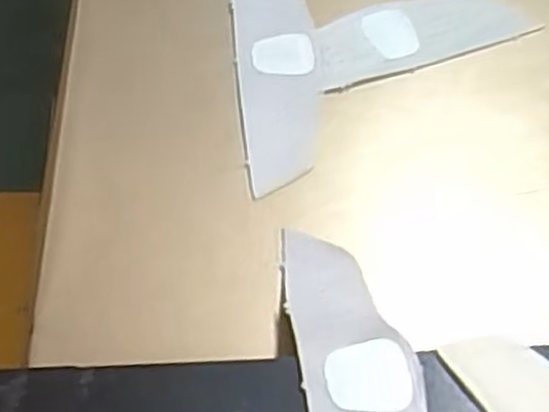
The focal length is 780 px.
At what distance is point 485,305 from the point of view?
17.15 inches

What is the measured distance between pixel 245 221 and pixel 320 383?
109 mm

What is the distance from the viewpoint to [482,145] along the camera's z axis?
47.6 cm

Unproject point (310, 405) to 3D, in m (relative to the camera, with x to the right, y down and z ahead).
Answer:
(0.017, 0.091, 0.368)

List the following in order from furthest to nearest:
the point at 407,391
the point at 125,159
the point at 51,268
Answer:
1. the point at 125,159
2. the point at 51,268
3. the point at 407,391

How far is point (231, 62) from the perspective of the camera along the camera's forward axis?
1.614 feet

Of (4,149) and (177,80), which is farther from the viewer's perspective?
(4,149)

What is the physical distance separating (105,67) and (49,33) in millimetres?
1005

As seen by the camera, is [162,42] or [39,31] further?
[39,31]

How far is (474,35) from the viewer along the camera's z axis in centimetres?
51.2

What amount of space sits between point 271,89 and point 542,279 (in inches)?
7.50

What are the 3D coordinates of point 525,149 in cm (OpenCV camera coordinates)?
(15.0, -3.4, 47.5)

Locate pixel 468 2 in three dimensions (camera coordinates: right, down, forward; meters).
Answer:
(0.130, -0.137, 0.527)

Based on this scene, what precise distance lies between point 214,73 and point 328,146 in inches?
3.43

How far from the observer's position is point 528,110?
1.593 ft

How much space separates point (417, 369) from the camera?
38.2 centimetres

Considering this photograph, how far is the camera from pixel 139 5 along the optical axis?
52.3 centimetres

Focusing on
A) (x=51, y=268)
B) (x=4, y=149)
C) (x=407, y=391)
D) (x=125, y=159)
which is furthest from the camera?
(x=4, y=149)

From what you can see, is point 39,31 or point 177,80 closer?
point 177,80

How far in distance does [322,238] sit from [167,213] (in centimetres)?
8.9

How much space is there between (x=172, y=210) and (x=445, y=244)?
0.511ft

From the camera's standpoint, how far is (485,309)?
17.10 inches

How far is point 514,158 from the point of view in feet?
1.551
